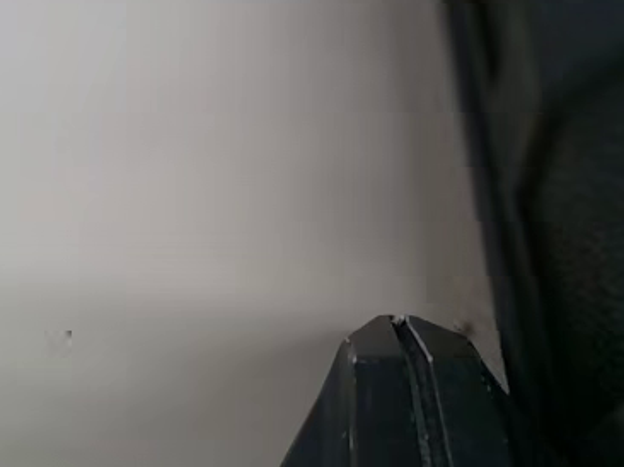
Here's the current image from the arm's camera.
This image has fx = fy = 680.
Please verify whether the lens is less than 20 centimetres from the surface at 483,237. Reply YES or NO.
YES
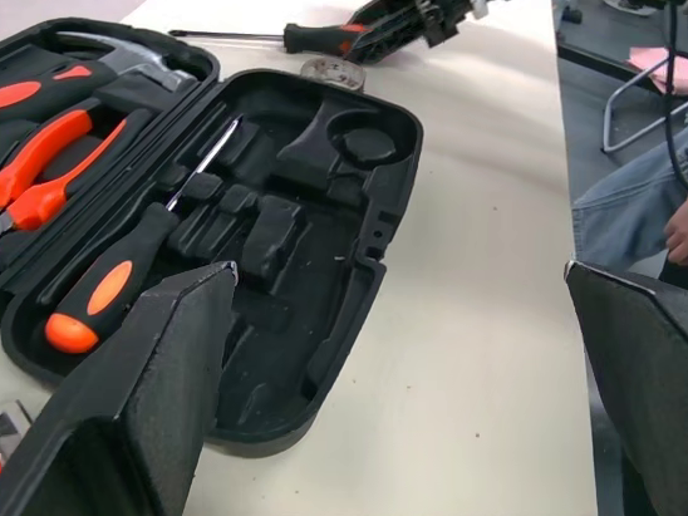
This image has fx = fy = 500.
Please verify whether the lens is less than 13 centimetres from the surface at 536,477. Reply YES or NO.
NO
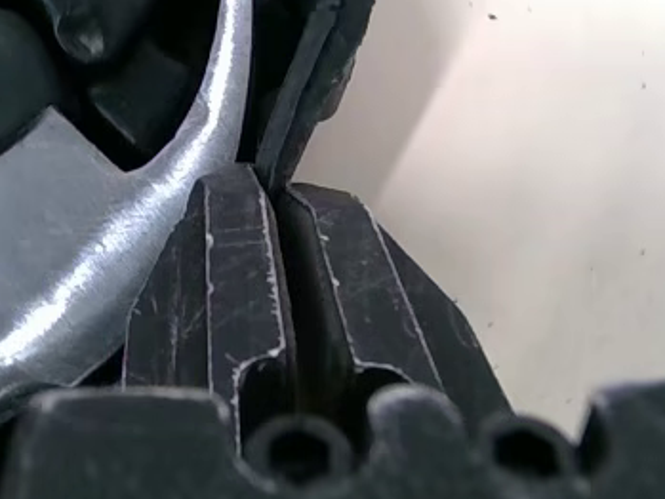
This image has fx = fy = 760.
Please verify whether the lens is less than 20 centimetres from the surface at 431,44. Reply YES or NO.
YES
